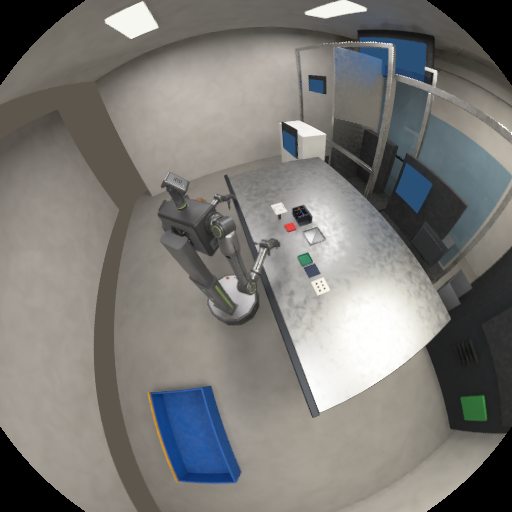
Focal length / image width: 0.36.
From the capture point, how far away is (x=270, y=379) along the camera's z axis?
167.9 centimetres

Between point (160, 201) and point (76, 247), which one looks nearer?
point (76, 247)

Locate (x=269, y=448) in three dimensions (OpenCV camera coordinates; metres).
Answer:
(0.143, 2.042, 1.197)

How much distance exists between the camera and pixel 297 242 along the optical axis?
1581mm

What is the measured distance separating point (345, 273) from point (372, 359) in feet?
2.294

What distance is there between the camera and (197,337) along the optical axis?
6.703ft

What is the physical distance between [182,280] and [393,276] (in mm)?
2573

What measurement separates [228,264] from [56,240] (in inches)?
121.63

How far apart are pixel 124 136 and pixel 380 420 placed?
6.199 meters

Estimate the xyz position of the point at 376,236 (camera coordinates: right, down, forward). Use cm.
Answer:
(114.4, -18.5, 149.7)

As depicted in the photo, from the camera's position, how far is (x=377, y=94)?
5.741ft

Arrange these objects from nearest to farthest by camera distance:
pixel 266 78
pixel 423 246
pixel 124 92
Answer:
pixel 423 246 < pixel 124 92 < pixel 266 78

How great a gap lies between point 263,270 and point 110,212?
457.5 centimetres

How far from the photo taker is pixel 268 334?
6.472ft

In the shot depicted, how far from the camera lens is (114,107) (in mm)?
2032

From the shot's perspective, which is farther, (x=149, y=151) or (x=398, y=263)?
(x=149, y=151)

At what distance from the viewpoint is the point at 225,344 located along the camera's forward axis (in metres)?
1.964

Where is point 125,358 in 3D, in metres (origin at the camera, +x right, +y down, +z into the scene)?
(-1.880, 1.476, 1.914)

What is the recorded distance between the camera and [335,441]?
3.687 feet

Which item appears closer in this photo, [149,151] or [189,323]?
[189,323]

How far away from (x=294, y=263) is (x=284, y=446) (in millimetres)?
1968

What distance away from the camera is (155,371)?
1.812m

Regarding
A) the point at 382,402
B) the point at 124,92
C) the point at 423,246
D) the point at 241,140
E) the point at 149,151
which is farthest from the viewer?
the point at 241,140
